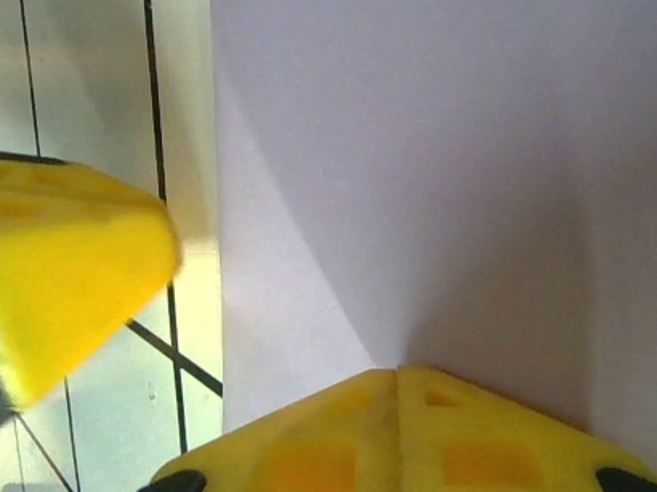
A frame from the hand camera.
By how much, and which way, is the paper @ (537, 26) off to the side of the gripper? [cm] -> 1.5 right
